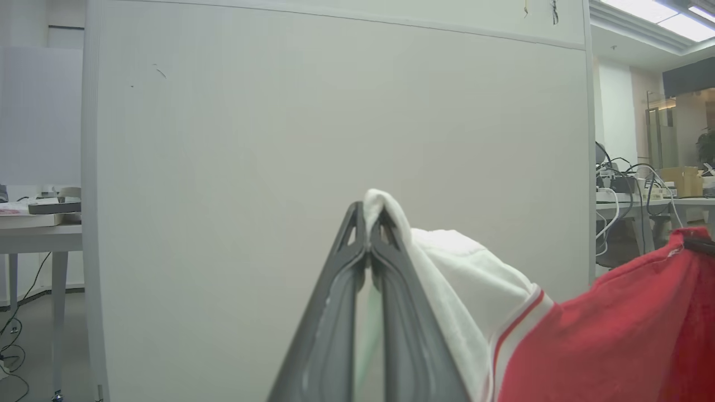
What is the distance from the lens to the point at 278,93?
1.746ft

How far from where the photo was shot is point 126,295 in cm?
46.3

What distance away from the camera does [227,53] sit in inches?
20.07

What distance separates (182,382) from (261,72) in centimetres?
59.8

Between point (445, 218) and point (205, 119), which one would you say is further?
point (445, 218)

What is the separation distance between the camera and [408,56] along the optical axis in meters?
0.59

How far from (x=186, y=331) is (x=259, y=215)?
0.25 metres

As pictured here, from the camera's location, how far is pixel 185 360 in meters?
0.48

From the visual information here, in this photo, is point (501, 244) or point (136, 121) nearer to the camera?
point (136, 121)

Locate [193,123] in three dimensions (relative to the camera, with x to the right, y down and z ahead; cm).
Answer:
(-30.0, -13.0, 49.6)

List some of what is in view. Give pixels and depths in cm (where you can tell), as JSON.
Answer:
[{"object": "white partition", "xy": [335, 112], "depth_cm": 55.9}, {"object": "garment", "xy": [603, 335]}]

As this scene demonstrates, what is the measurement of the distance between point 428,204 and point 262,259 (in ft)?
1.21

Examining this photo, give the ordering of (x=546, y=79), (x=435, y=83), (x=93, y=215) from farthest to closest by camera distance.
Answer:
(x=546, y=79) > (x=435, y=83) > (x=93, y=215)

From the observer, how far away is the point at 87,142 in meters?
0.45

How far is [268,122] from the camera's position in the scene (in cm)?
52.9

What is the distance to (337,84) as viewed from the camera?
0.56 meters

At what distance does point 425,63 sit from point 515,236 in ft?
1.53

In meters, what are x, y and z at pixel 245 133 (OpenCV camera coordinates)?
(-0.212, -0.116, 0.519)
